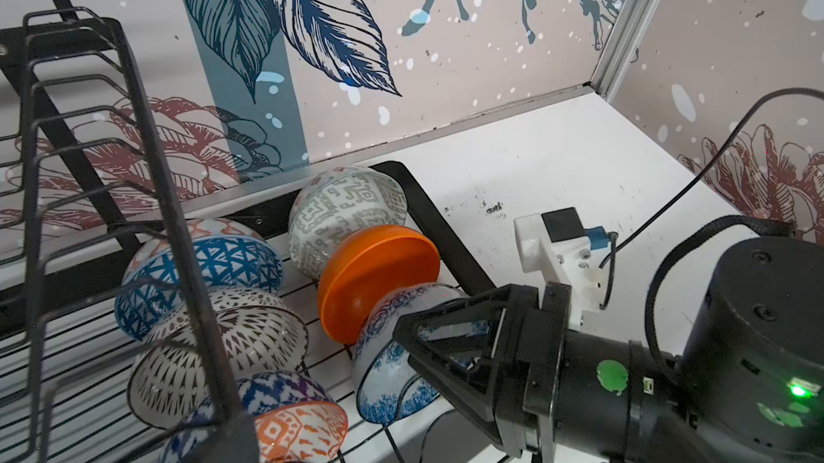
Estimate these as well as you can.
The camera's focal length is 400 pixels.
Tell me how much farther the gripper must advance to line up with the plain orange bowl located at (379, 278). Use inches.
9.0in

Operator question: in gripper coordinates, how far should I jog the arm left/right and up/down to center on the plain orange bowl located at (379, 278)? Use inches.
2.4in to the left, 5.2in down

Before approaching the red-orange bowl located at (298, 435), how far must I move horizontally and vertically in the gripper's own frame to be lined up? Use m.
0.095m to the left, 0.151m down

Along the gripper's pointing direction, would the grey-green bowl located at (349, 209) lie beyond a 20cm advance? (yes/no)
yes

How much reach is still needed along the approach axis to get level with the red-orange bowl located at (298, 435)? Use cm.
10.3cm

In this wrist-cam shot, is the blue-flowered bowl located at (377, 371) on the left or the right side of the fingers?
left

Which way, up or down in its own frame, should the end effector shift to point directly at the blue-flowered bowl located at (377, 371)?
down

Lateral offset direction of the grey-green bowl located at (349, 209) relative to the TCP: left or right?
left

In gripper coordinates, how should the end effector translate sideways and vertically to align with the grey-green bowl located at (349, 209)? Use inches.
4.2in to the left, 4.5in down

